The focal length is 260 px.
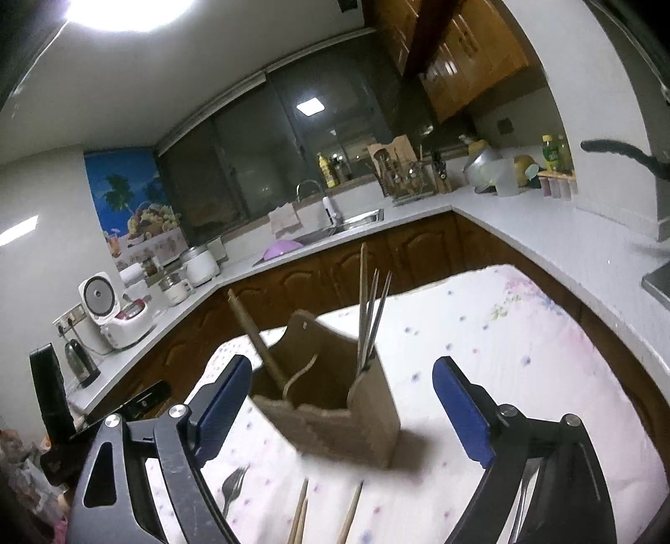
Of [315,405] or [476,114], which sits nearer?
[315,405]

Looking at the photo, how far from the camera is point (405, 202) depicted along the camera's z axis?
1.511m

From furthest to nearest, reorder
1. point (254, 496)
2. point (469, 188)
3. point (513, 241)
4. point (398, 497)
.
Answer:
point (469, 188)
point (513, 241)
point (254, 496)
point (398, 497)

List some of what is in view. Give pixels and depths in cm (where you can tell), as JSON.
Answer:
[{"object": "wooden utensil holder", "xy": [373, 402], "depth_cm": 22.1}, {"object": "fork", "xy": [233, 486], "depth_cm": 25.9}, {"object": "rice cooker", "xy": [109, 310]}]

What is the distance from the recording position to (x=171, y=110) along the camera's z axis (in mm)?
1397

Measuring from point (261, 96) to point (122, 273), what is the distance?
1732 mm

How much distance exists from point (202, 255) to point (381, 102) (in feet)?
5.663

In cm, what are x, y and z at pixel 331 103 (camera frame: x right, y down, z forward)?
(-6.1, -139.0, 159.0)

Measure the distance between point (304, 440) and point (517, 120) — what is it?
156.9 centimetres

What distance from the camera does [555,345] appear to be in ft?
0.884

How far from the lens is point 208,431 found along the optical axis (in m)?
0.070

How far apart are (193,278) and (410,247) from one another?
145.4 cm

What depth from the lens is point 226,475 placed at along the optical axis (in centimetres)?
28.1

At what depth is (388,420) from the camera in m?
0.248

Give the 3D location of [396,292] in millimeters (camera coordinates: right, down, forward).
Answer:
(300, 27, 1343)

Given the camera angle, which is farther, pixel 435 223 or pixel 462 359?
pixel 435 223

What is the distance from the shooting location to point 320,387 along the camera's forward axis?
0.265 m

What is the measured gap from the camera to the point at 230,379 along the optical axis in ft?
0.310
